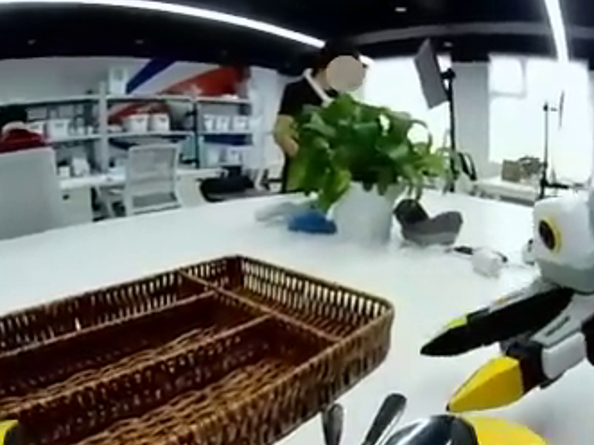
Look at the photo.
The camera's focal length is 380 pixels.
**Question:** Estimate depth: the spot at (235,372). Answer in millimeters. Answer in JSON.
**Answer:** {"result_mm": 312}

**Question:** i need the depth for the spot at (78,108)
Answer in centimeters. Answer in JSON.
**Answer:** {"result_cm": 405.3}

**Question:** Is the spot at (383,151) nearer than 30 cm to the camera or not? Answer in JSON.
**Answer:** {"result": false}

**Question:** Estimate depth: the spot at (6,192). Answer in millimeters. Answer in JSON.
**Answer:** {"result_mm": 859}

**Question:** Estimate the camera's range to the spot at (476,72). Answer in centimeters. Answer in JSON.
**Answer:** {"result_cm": 414.9}

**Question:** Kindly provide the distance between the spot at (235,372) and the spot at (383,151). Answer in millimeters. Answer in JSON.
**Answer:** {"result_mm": 508}

